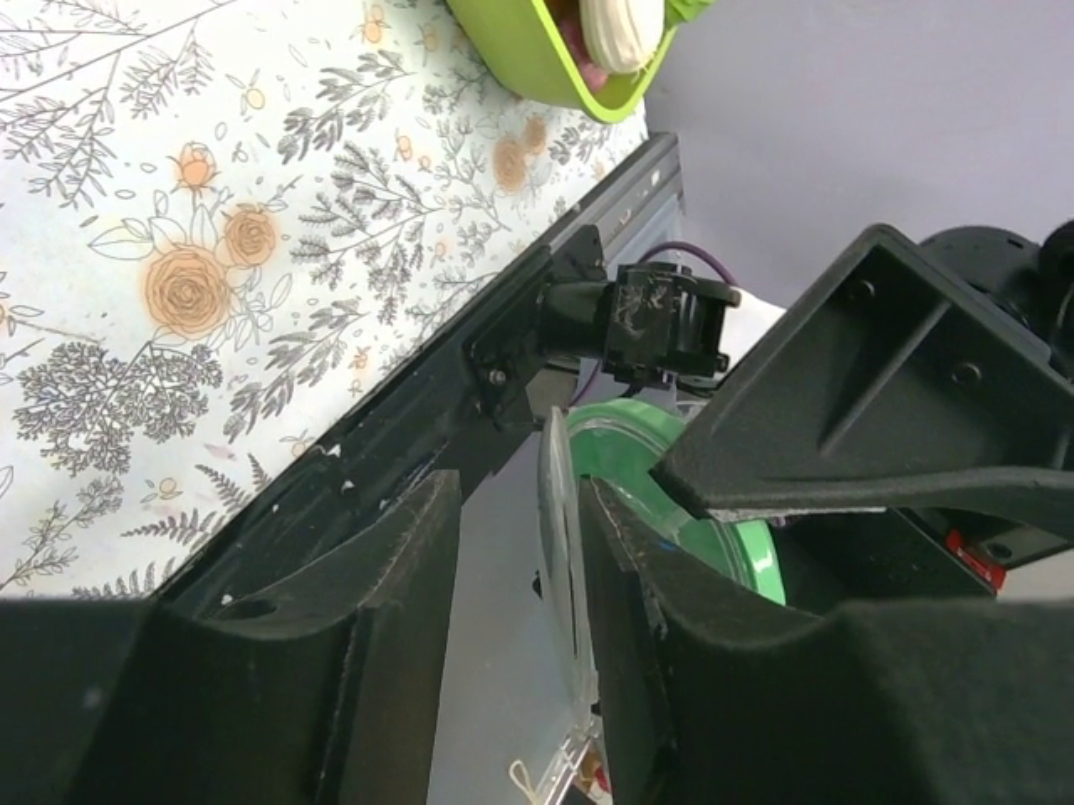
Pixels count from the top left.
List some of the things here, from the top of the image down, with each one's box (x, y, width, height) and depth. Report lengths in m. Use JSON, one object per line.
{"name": "green plastic bowl", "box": [448, 0, 227, 124], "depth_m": 0.385}
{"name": "white toy vegetable", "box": [579, 0, 86, 74], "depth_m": 0.372}

